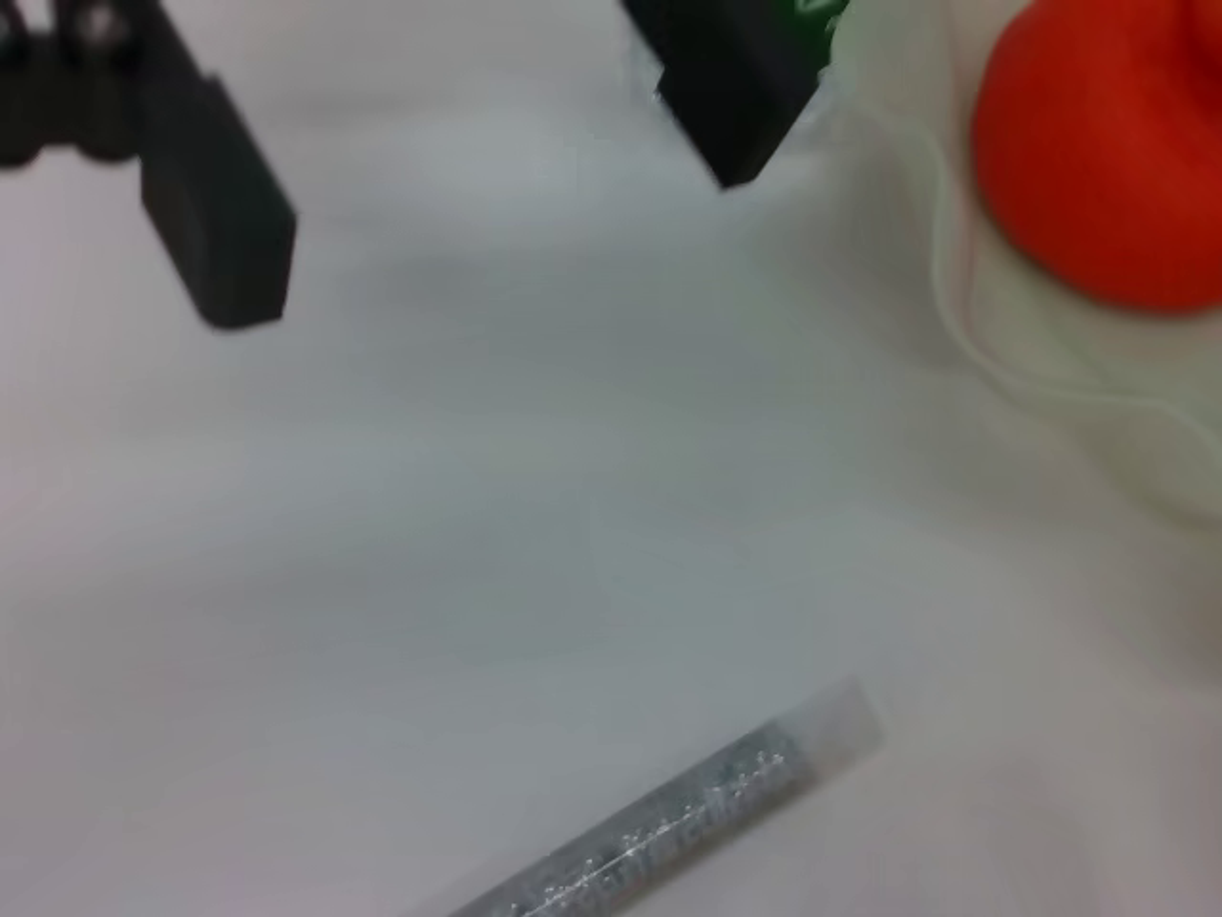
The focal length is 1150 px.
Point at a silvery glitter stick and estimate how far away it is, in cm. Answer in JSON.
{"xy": [795, 753], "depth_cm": 22.7}
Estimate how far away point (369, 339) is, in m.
0.265
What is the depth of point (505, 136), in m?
0.304
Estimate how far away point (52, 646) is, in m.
0.221
